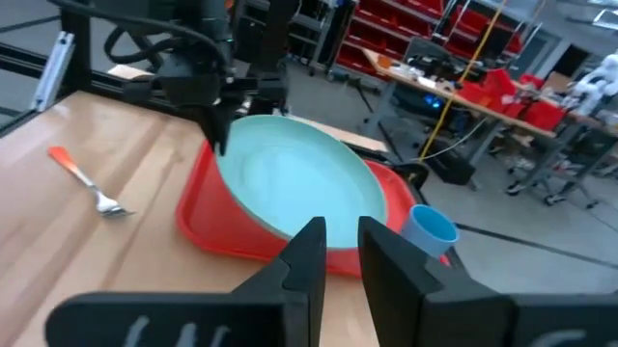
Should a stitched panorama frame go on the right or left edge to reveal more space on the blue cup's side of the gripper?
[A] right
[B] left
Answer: [A]
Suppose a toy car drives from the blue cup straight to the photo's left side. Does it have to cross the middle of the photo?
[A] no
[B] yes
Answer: [B]
